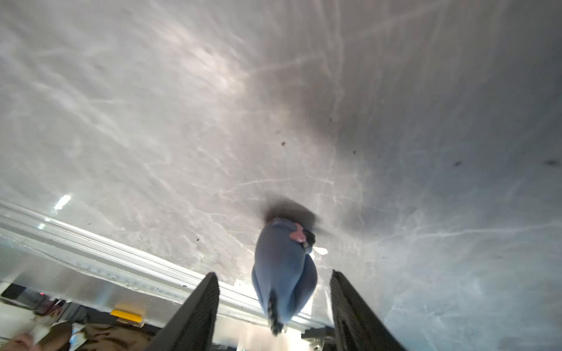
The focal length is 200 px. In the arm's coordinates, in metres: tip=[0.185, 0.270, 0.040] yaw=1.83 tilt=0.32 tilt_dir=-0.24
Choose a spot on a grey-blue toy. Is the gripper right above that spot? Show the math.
Grey-blue toy: pixel (281, 268)
Spot straight below the gripper: (276, 283)
Offset right in the picture ~ 0.001 m
Offset up in the picture ~ 0.013 m
Picture right, in the arm's axes = (cos(yaw), sin(yaw)) = (cos(1.83), sin(1.83)) = (-0.256, 0.967)
Picture up, in the arm's axes = (-sin(yaw), cos(yaw)) = (-0.967, -0.256)
Move = offset right * picture right + offset up * picture up = 0.001 * (-0.256, 0.967) + 0.013 * (-0.967, -0.256) = (-0.013, -0.002) m
New position = tip + move = (0.185, 0.270) + (-0.013, -0.002) = (0.172, 0.268) m
Distance to move = sqrt((-0.013)**2 + (-0.002)**2) = 0.013 m
Lined up (within 0.02 m)? 0.013 < 0.02, so yes
